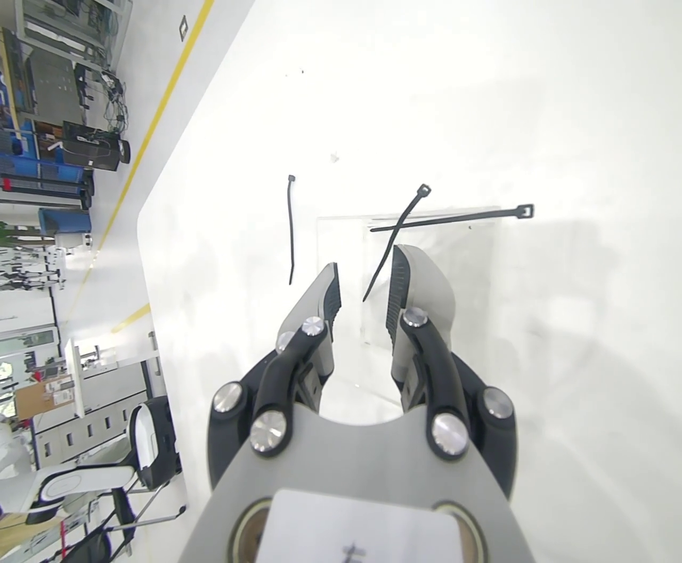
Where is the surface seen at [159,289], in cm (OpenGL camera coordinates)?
(-37.0, -4.7, -43.2)

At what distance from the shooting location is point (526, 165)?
113 millimetres

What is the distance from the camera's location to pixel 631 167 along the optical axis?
94 mm

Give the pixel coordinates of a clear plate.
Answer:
(464, 255)

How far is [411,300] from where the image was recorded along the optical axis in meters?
0.093

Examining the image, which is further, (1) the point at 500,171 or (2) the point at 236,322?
(2) the point at 236,322

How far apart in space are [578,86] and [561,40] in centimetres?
2.3

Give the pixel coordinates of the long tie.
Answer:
(453, 219)

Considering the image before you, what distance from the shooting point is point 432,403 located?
0.063 meters

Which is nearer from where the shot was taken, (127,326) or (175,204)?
(175,204)

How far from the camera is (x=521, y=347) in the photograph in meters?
0.117

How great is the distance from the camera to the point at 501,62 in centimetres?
11.7

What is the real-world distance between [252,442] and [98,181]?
16.680 ft

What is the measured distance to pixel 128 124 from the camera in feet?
8.288

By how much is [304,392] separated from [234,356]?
26.2 centimetres

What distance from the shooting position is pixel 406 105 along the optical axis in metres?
0.146

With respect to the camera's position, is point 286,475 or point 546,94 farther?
point 546,94

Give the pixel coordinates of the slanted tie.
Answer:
[391, 244]

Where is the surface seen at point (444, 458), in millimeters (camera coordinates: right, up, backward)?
(18, -43, -53)

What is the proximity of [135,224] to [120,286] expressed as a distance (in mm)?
1077
